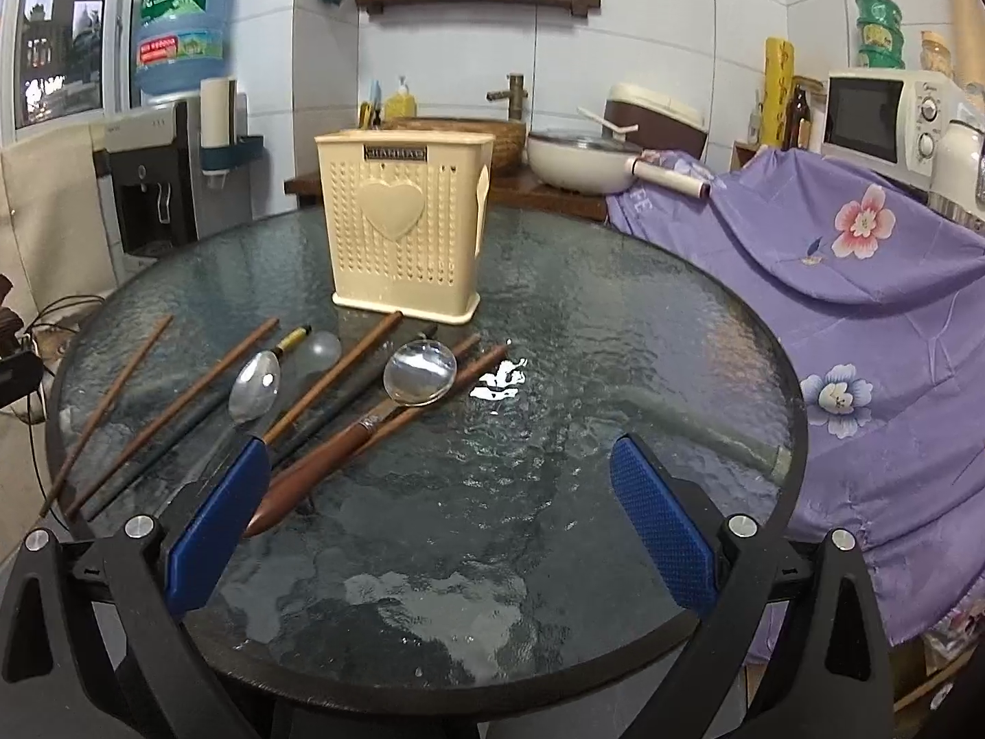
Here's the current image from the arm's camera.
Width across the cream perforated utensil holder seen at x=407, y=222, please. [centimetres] About 13.6 cm across.
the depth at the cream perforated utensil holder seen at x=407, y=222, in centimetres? 33.5 cm.
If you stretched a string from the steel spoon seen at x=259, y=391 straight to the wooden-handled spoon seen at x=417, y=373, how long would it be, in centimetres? They're about 10.4 cm apart.
